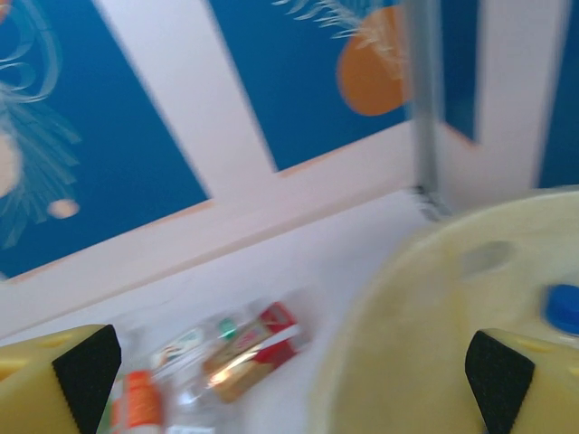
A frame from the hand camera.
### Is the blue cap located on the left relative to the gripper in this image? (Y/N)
N

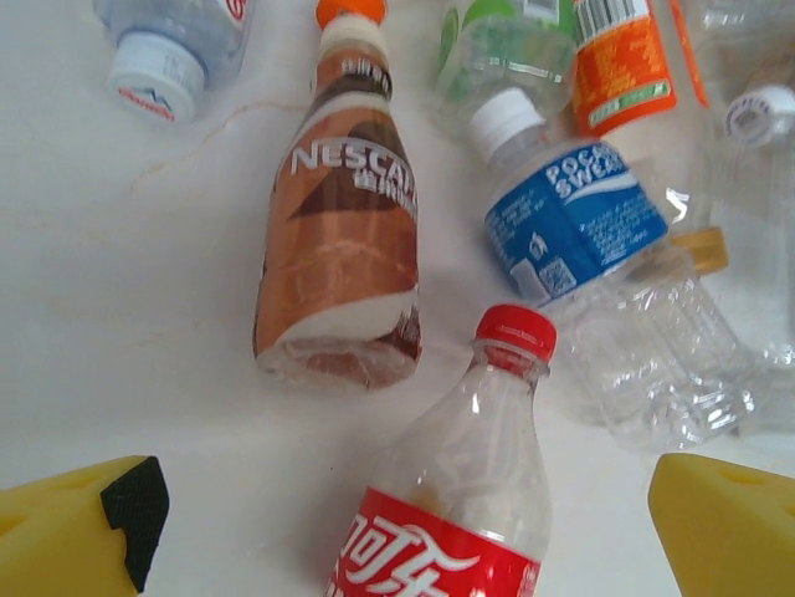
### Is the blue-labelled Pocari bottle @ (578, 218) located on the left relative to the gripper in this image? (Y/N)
N

